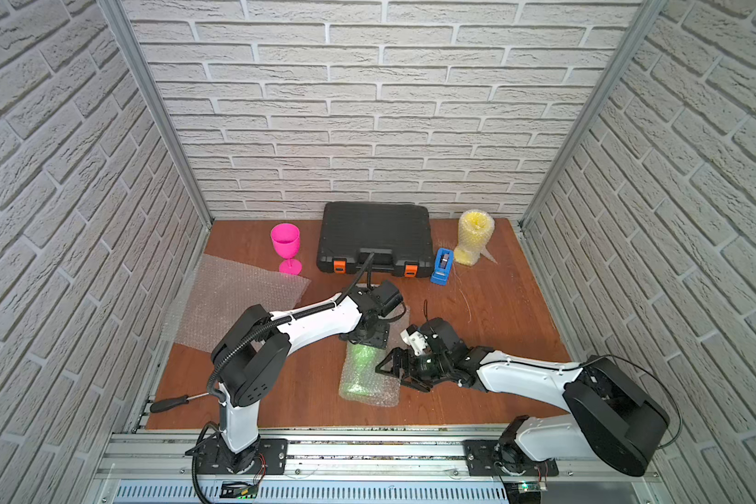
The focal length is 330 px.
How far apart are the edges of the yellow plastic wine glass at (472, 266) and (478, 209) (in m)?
0.187
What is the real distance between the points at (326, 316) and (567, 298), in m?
0.852
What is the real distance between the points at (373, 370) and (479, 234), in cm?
49.1
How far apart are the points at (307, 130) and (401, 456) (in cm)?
90.2
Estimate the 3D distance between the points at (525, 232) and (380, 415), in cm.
88.2
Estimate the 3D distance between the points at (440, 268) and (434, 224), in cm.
23.1
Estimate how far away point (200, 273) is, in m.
1.079
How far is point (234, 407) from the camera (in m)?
0.498
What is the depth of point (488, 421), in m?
0.810
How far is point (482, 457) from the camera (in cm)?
75.2
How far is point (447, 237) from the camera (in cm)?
118.6
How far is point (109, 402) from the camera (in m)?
0.770
